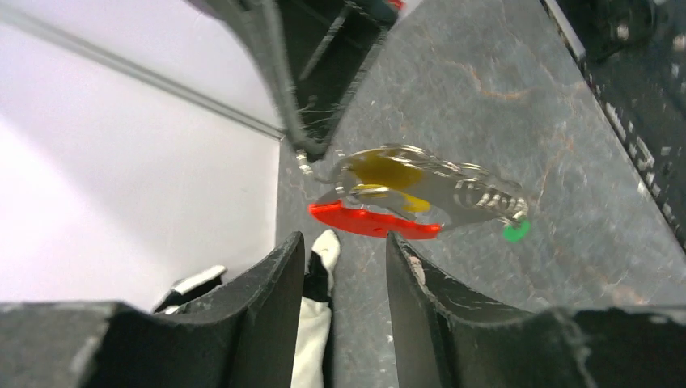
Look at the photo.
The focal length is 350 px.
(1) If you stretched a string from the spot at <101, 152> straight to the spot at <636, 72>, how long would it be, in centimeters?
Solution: The distance is about 89.2 cm.
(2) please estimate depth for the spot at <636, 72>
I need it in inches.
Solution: About 14.1 in from the camera.
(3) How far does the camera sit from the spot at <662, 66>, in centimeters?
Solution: I'd estimate 34.2 cm.
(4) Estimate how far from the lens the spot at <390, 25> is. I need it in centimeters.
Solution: Approximately 17.6 cm.
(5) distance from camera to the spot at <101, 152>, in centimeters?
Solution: It's 72.3 cm away.
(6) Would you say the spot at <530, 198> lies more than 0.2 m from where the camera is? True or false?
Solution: true
